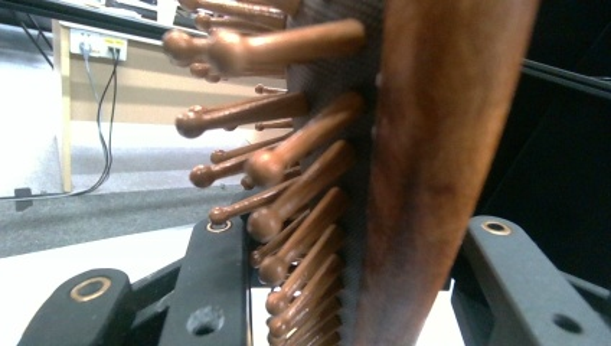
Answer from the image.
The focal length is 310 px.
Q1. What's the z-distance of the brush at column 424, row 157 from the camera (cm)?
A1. ~5 centimeters

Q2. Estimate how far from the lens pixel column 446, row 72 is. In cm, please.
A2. ~4 centimeters

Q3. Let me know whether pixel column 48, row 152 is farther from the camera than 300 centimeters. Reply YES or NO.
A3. NO

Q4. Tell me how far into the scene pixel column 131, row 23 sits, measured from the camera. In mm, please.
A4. ~815 millimeters

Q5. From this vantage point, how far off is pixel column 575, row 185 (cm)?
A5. ~95 centimeters

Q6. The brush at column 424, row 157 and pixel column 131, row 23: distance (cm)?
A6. ~98 centimeters

